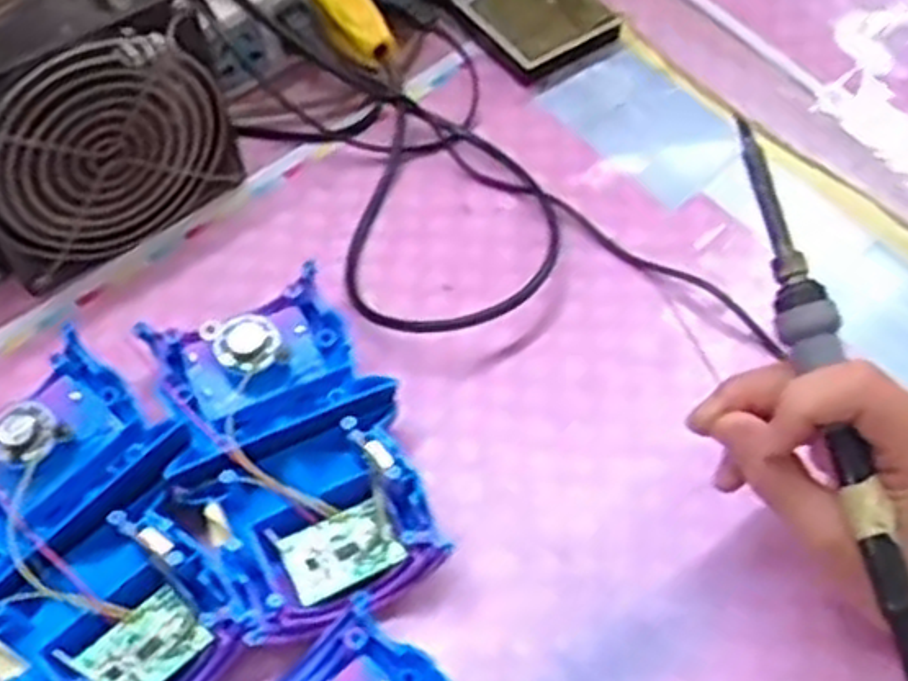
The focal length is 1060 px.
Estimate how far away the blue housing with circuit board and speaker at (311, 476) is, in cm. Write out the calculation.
Opposite edges: (209, 323), (322, 629)
Real size ≈ 13.4 cm
Size in the image = sqrt((322 - 209)^2 + (629 - 323)^2) = 326 px
Depth = focal length * real size / size in the image = 1060 * 13.4 / 326 = 43.6 cm
